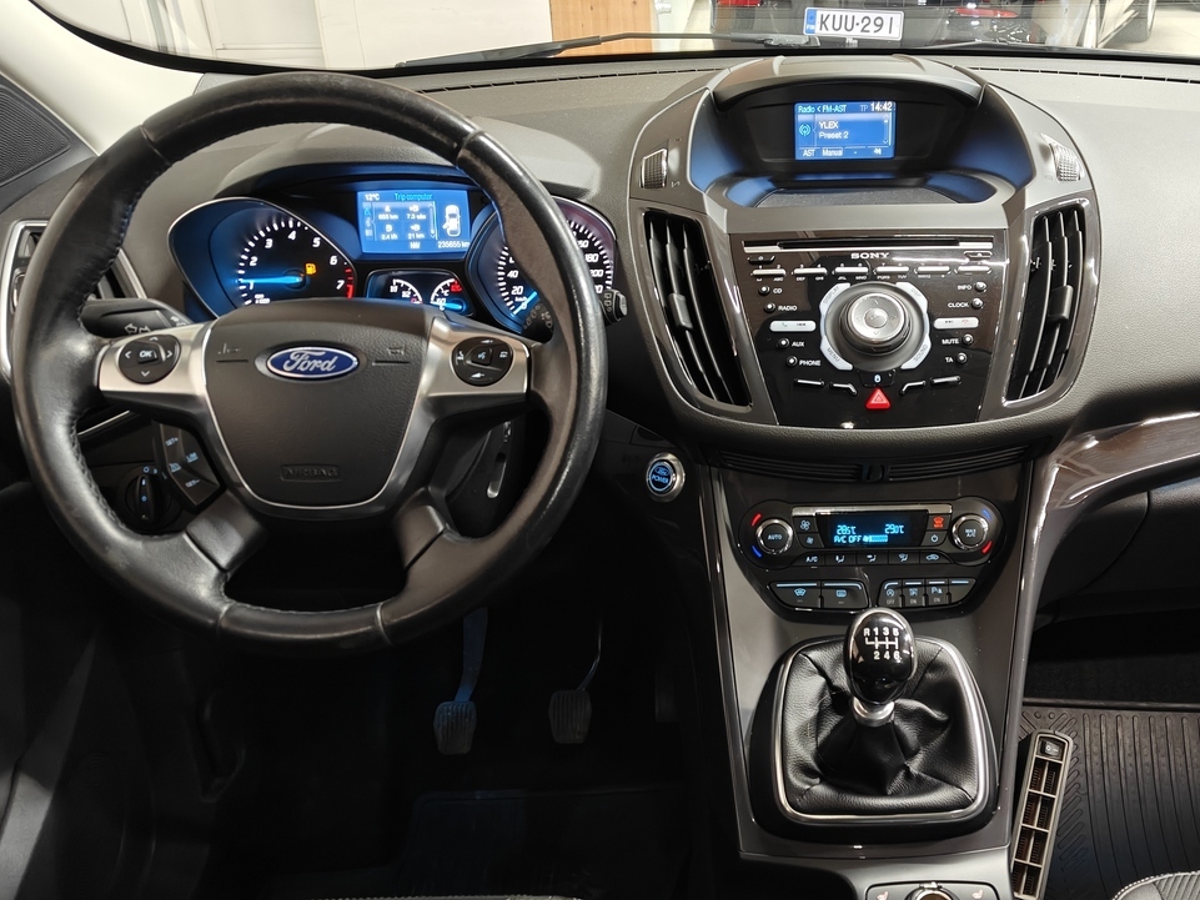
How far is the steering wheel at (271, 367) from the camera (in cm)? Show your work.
Edges: (13, 360), (608, 363)
True size ≈ 39.7 cm
Size in the image = √((608 - 13)² + (363 - 360)²) = 595 px
Focal length ≈ 1250 px
Depth = focal length × true size / size in the image = 1250 × 39.7 / 595 = 83.4 cm
